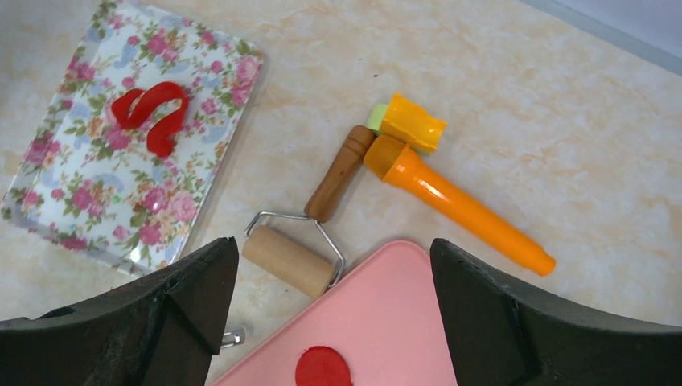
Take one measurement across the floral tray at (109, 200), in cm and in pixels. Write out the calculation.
Physical size ≈ 21.8 cm
Opposite edges: (52, 100), (216, 171)
Size in the image = √((216 − 52)² + (171 − 100)²) = 179 px
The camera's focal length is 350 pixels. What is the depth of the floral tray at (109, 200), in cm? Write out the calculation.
Depth = focal length × physical size / size in the image = 350 × 21.8 / 179 = 42.6 cm
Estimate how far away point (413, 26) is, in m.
0.424
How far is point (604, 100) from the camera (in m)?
0.413
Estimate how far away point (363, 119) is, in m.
0.412
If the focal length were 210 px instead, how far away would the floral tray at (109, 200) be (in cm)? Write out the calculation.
Depth = focal length × physical size / size in the image = 210 × 21.8 / 179 = 25.6 cm
